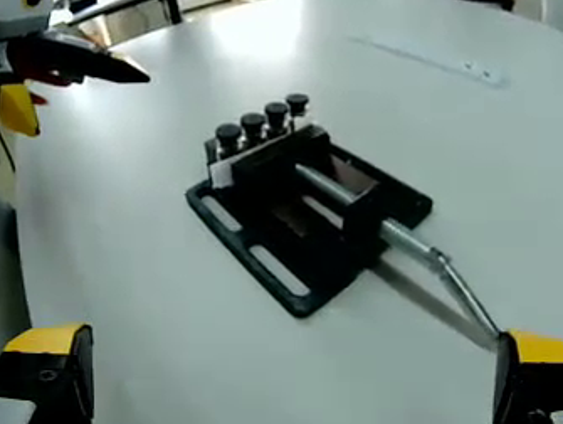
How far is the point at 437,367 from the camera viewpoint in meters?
0.165

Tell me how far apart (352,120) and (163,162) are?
193mm

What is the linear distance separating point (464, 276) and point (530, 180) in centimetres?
13.1

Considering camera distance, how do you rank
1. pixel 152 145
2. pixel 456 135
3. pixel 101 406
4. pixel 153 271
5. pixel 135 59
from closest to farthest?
pixel 101 406, pixel 153 271, pixel 456 135, pixel 152 145, pixel 135 59

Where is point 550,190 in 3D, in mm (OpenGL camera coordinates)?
(233, 10, -246)

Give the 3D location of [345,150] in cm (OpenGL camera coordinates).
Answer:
(5.7, 5.4, -31.1)

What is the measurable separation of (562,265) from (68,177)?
452 millimetres

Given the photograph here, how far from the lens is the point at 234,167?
250 mm

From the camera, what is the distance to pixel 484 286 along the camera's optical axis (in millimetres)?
199

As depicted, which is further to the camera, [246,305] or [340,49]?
[340,49]

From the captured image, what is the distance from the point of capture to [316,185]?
236 mm

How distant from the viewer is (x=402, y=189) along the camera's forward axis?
0.884 ft

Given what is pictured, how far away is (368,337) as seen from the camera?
0.188 m

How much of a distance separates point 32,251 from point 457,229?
1.130 feet

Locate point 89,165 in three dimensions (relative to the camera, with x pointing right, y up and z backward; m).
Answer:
(-0.205, 0.044, -0.340)

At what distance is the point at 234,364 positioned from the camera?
0.184 m

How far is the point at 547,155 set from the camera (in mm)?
280

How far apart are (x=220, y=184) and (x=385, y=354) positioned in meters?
0.160

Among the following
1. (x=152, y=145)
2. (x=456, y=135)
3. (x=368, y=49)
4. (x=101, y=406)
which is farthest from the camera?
(x=368, y=49)

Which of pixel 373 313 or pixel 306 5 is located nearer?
pixel 373 313

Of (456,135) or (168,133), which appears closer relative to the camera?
(456,135)

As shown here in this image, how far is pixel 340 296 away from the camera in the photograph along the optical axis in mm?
212

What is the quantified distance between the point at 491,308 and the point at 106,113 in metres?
0.481
